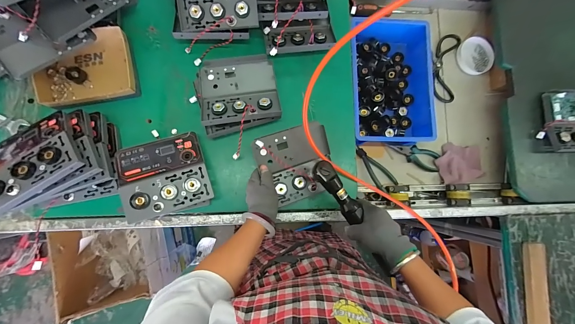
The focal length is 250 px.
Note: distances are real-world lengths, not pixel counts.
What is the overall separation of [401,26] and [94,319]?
1.685 metres

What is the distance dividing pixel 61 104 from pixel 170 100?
202 millimetres

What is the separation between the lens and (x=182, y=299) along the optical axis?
0.318m

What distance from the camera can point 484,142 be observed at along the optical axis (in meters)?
0.701

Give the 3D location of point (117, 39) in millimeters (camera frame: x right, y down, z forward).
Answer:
(-347, -251, 519)

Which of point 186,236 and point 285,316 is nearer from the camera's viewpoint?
point 285,316

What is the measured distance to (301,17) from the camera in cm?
54.7

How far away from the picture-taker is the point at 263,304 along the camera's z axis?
0.855 feet

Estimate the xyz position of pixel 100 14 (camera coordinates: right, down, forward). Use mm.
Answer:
(-359, -284, 488)

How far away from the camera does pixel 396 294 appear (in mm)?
293

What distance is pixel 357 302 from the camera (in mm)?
268

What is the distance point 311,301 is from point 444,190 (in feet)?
1.780

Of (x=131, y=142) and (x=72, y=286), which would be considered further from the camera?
(x=72, y=286)

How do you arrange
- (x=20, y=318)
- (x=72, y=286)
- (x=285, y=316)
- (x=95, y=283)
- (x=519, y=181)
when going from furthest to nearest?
1. (x=20, y=318)
2. (x=95, y=283)
3. (x=72, y=286)
4. (x=519, y=181)
5. (x=285, y=316)

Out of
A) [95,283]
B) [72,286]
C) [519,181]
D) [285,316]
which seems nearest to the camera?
[285,316]

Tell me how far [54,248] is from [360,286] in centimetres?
91.6

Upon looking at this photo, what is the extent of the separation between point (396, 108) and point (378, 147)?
0.112 m

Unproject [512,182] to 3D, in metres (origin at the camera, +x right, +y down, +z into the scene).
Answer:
(0.543, 0.049, 0.613)

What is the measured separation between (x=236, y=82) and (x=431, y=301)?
520 mm

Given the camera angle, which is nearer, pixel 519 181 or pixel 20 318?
pixel 519 181

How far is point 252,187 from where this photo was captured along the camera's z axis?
1.593 ft

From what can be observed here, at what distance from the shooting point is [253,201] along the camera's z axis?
478mm

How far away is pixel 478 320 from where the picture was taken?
341mm
